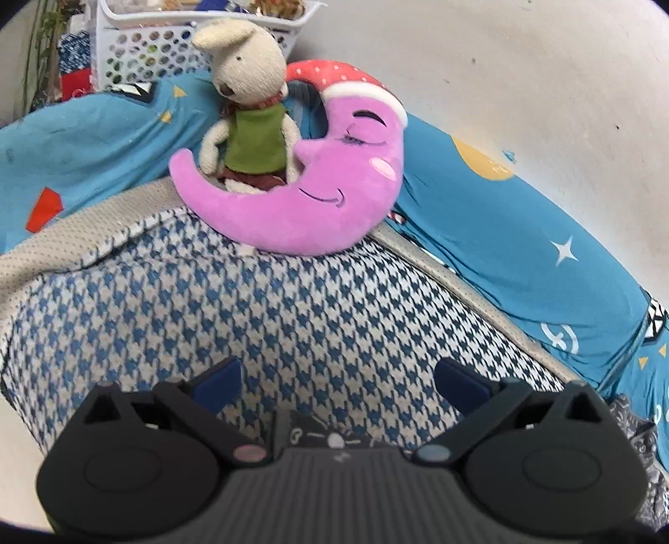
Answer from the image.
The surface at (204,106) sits 13.8 inches from the camera.
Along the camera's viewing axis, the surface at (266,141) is 15.1 inches out.
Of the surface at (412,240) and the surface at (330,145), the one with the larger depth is the surface at (412,240).
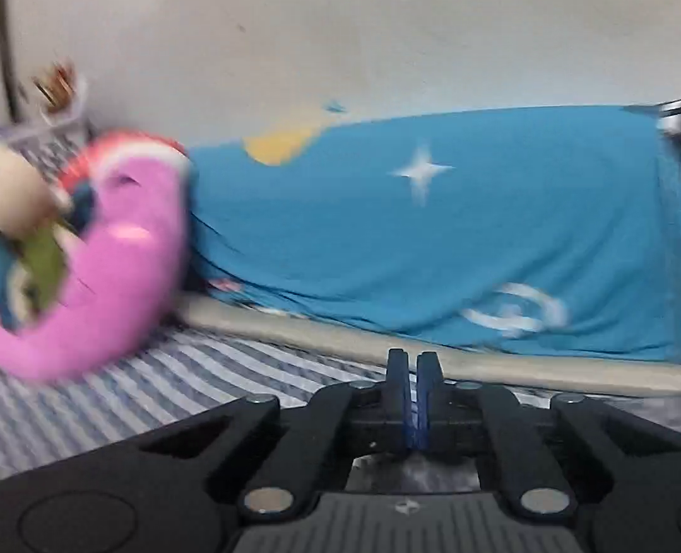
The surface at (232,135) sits 23.2 inches from the camera.
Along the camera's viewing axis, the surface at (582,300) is 11.0 inches out.
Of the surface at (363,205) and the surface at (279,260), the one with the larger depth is the surface at (279,260).
